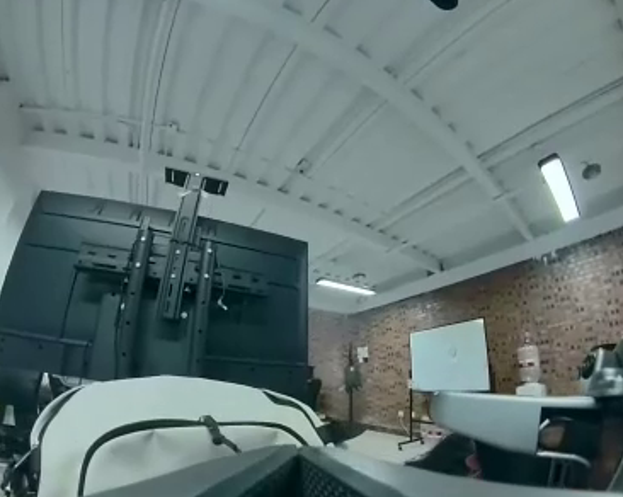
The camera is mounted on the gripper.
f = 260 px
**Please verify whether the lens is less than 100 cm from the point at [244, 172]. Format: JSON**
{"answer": false}

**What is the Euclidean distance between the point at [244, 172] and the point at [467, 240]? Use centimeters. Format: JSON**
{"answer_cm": 372.3}

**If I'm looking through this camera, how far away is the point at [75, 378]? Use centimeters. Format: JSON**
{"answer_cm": 56.5}

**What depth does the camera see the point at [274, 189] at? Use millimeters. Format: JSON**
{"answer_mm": 3125}

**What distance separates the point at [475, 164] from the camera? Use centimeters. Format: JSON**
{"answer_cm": 250.9}

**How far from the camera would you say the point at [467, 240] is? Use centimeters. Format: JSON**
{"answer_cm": 420.3}

